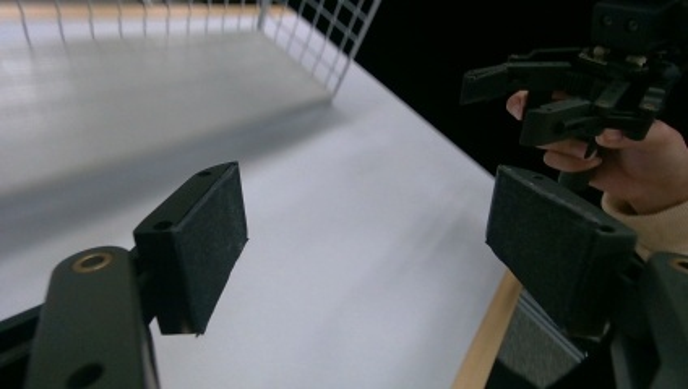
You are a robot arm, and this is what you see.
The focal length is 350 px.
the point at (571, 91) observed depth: 27 centimeters
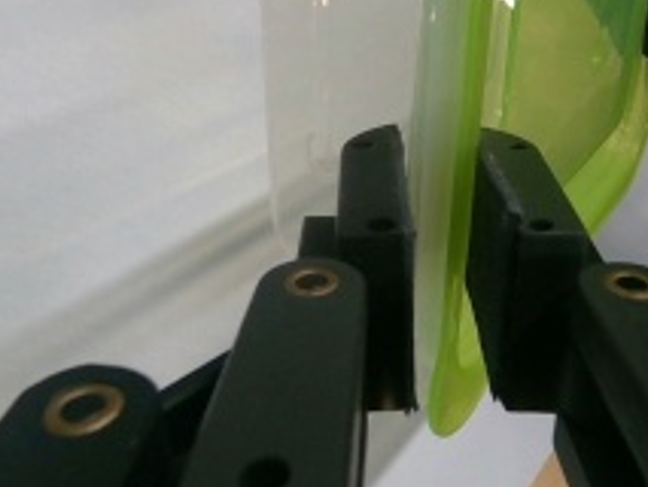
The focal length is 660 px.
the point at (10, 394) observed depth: 17 centimeters
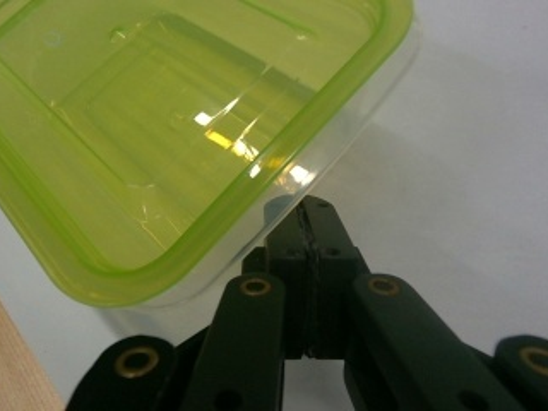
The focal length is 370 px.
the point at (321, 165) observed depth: 12 centimeters
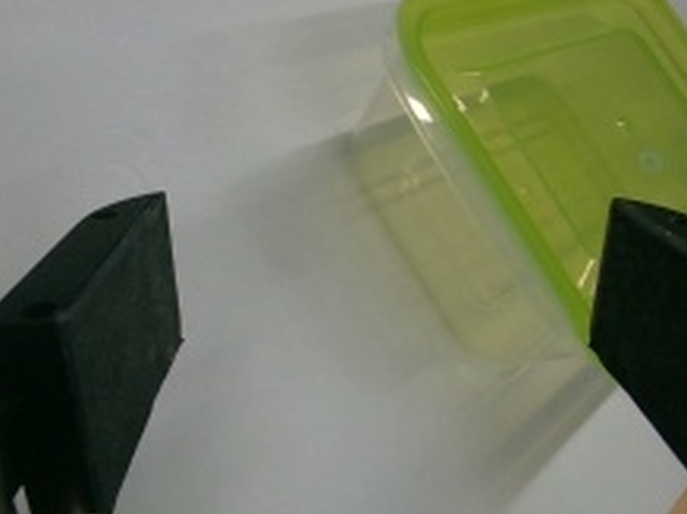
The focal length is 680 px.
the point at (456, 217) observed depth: 21 centimeters
